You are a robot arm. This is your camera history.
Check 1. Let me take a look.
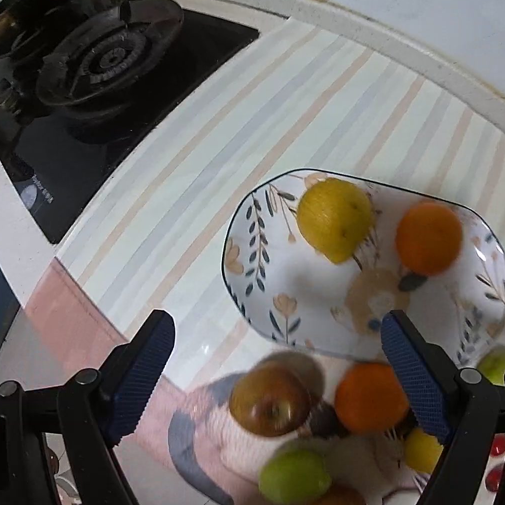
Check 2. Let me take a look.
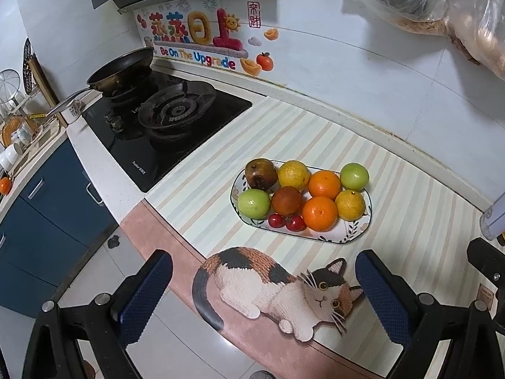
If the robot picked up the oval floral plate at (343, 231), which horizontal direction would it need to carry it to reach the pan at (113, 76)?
left
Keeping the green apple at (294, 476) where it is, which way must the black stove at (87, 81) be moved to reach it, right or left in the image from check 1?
right
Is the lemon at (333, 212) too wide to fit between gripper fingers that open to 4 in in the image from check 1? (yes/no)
no
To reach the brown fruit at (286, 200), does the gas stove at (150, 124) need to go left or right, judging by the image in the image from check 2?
right
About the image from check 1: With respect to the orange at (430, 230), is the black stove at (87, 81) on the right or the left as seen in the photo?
left
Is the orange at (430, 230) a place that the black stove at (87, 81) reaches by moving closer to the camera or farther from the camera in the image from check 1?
closer
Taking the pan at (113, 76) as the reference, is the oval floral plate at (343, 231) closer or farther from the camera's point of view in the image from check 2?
closer
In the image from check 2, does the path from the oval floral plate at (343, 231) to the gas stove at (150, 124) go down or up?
up
